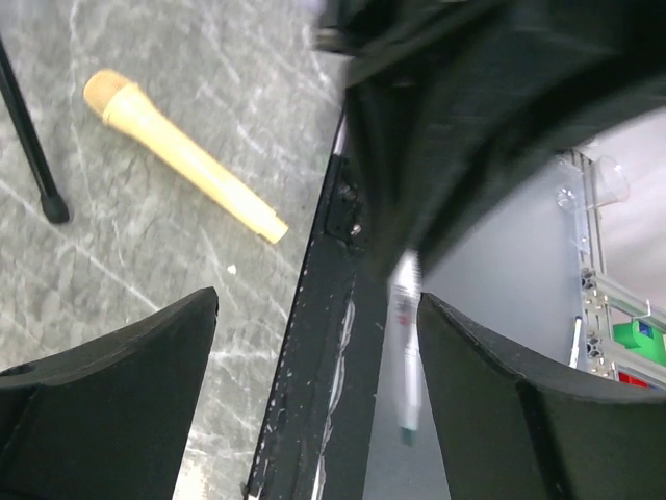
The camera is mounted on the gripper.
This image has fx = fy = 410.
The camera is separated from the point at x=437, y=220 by 6.0 inches.
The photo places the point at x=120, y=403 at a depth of 3.3 inches.
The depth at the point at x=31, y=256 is 13.5 inches.
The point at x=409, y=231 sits 5.7 inches from the camera.
